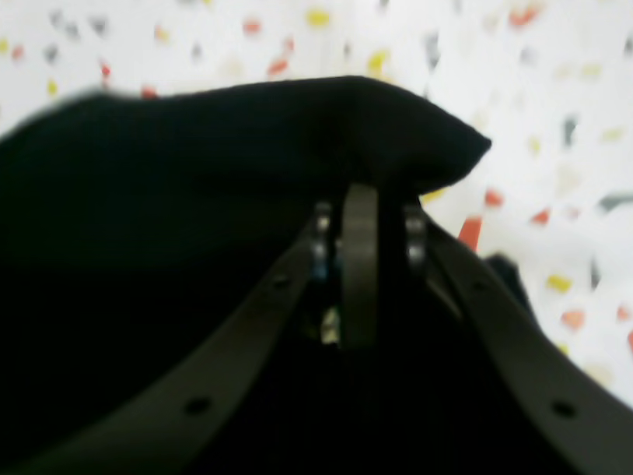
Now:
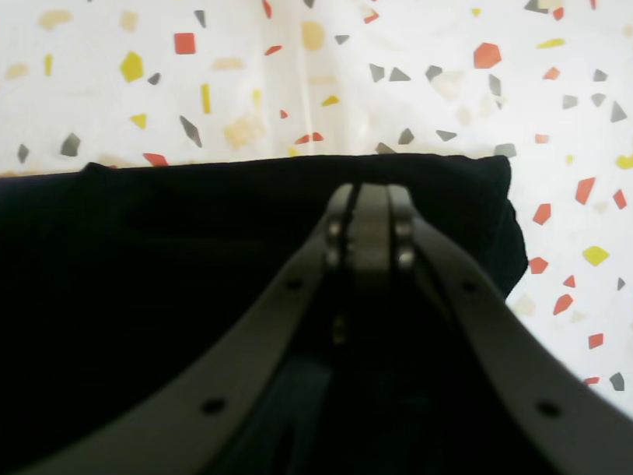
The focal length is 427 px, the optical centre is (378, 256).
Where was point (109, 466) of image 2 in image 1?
on the gripper
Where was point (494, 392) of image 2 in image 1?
on the gripper
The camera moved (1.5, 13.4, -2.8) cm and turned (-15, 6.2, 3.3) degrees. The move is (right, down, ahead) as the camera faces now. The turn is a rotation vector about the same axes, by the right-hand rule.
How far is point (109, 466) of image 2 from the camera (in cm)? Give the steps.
In image 1: it moves with the camera, so can't triangulate
Estimated depth ≈ 4.8 cm
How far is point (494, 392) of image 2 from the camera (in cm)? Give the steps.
In image 1: it moves with the camera, so can't triangulate
Estimated depth ≈ 6.1 cm
